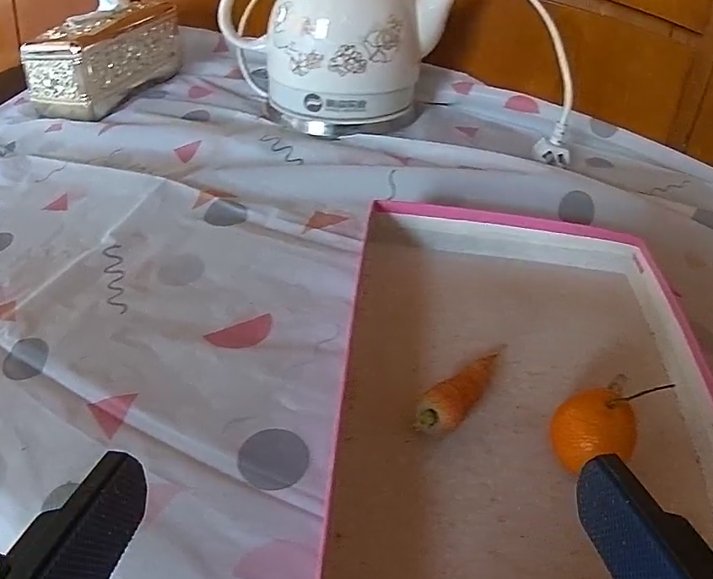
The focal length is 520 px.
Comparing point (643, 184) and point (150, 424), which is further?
point (643, 184)

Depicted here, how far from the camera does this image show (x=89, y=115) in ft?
1.591

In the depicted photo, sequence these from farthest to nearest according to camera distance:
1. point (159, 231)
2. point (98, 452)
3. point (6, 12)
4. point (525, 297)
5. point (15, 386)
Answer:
point (6, 12) → point (159, 231) → point (525, 297) → point (15, 386) → point (98, 452)

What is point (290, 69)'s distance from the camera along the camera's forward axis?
0.438 meters

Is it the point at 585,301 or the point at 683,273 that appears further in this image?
the point at 683,273

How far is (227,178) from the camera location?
0.387m

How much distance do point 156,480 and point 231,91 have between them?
458 millimetres

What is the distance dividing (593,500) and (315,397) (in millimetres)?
158

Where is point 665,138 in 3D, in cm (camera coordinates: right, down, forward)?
(33.8, -16.8, 48.1)

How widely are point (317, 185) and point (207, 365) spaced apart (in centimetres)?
18.1

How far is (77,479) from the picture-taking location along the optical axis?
7.57 inches

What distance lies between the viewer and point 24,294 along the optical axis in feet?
0.918

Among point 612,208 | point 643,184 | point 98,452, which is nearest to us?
point 98,452

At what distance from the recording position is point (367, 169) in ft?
1.265

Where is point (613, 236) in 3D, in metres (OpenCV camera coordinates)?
(0.173, -0.036, 0.317)

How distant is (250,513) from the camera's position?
192mm

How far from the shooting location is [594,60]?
1.543 feet

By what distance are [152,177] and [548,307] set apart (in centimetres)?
29.9

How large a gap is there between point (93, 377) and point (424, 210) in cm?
21.7

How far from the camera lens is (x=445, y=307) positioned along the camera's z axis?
290mm

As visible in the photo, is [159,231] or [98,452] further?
[159,231]

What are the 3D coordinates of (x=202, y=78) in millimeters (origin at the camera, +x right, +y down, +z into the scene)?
(-184, -254, 569)

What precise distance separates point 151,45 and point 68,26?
0.105 meters
